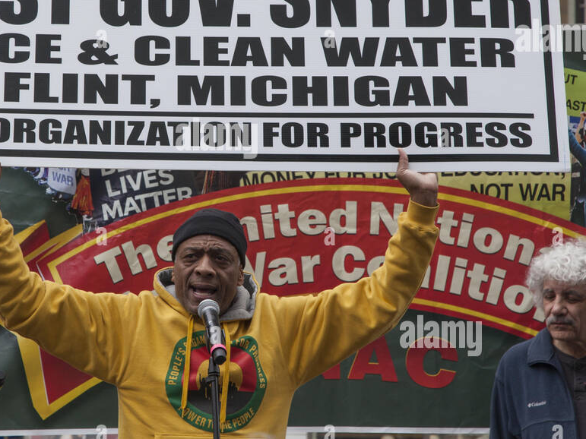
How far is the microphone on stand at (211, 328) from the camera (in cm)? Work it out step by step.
Edge pixels: (206, 299), (218, 365)
True span ≈ 21.6 cm
Span in pixels = √((218 - 206)² + (365 - 299)²) = 67 px
Focal length ≈ 1160 px
Distance from the camera = focal length · true span / span in pixels = 1160 · 21.6 / 67 = 374.0 cm
